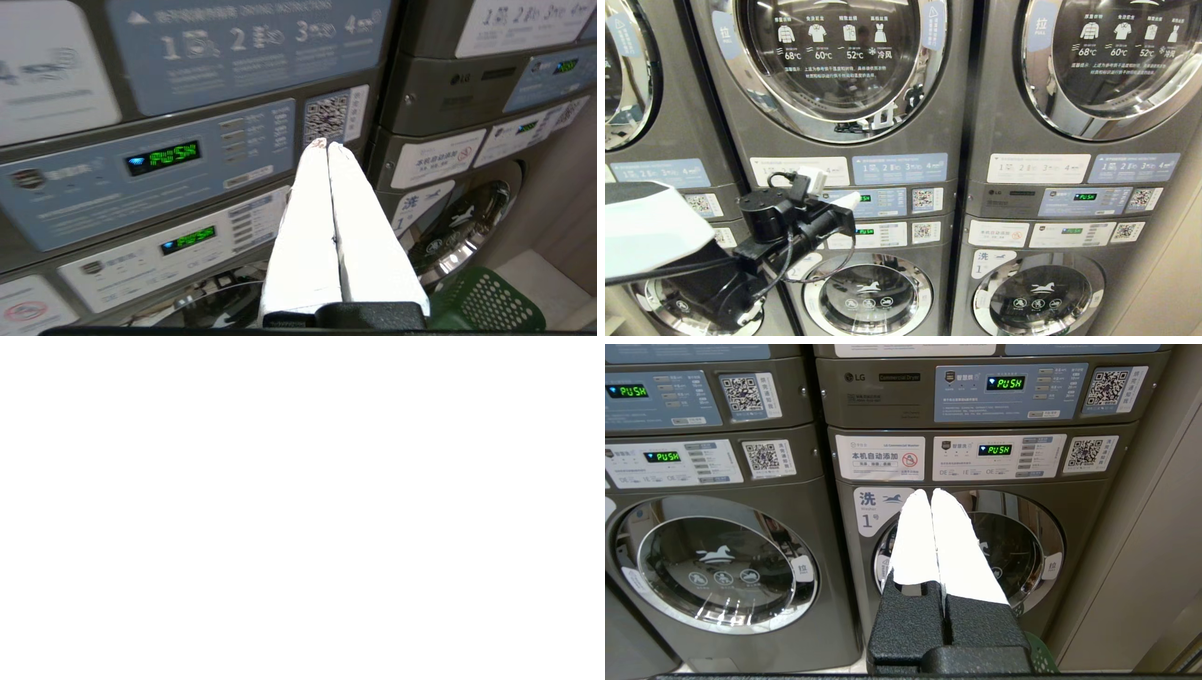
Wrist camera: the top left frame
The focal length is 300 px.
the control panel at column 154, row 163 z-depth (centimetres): 29.0
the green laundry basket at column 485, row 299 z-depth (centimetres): 95.0
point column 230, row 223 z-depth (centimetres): 39.8
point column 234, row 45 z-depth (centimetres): 26.5
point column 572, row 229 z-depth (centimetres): 111.8
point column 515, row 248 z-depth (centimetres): 123.2
